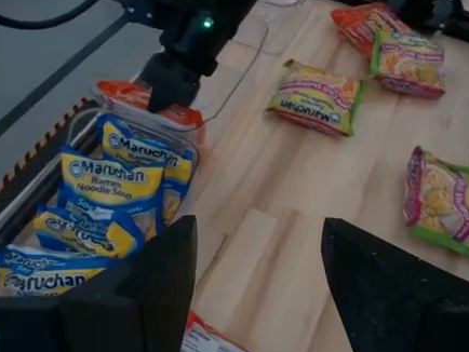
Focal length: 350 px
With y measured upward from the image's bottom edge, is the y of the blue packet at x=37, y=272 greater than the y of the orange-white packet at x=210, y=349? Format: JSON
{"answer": "yes"}
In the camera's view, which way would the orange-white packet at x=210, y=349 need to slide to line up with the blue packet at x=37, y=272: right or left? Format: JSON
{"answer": "left"}
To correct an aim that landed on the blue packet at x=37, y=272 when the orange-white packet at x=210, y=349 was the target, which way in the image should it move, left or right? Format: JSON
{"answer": "right"}
